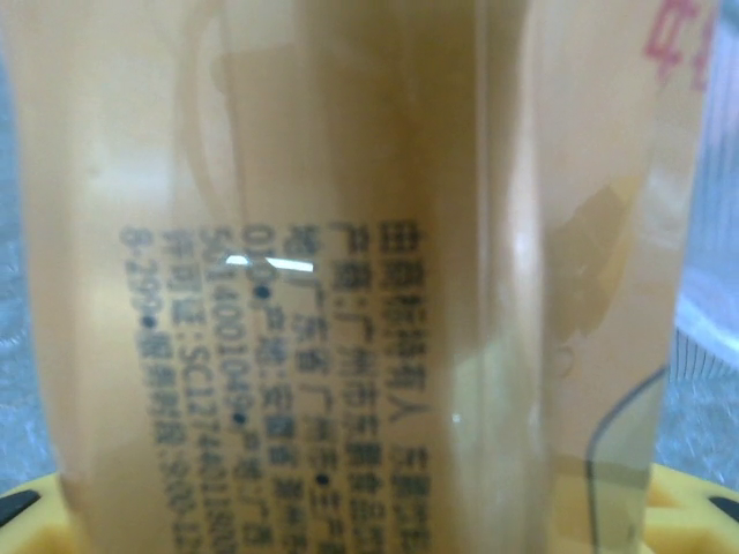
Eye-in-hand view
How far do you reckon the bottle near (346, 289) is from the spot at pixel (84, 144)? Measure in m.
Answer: It comes to 0.041 meters.
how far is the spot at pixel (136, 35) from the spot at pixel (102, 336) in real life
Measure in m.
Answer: About 0.040 meters apart.
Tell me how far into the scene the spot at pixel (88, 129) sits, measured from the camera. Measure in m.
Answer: The camera is 0.061 meters from the spot at pixel (88, 129).
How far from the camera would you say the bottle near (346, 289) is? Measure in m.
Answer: Roughly 0.059 meters.
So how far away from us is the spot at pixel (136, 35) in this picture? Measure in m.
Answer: Looks like 0.058 meters.
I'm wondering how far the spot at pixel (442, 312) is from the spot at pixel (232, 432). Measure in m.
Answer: It comes to 0.032 meters.
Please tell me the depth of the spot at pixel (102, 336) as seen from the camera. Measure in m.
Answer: About 0.061 meters.
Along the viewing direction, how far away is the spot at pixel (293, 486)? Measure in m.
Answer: Roughly 0.062 meters.
